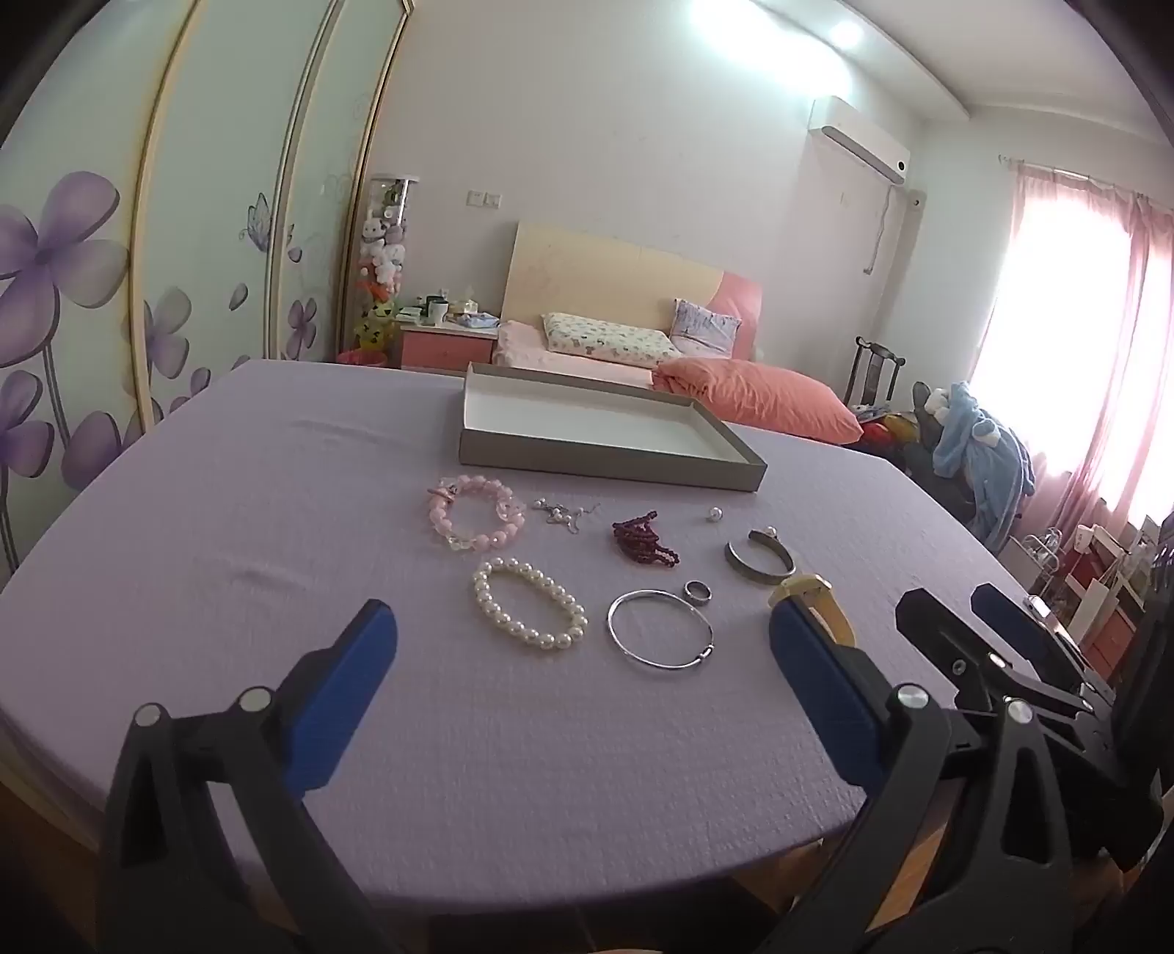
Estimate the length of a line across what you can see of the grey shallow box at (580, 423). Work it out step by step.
True size ~ 33.9 cm
Edge pixels: (463, 413), (740, 439)
Apparent size = sqrt((740 - 463)**2 + (439 - 413)**2) = 278 px
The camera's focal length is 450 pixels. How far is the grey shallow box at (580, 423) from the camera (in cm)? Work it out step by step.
Depth = focal length * true size / apparent size = 450 * 33.9 / 278 = 54.9 cm
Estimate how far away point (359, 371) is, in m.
0.544
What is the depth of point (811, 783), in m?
0.184
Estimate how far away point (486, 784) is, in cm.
16.3
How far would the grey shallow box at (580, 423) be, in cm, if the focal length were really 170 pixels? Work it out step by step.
Depth = focal length * true size / apparent size = 170 * 33.9 / 278 = 20.7 cm
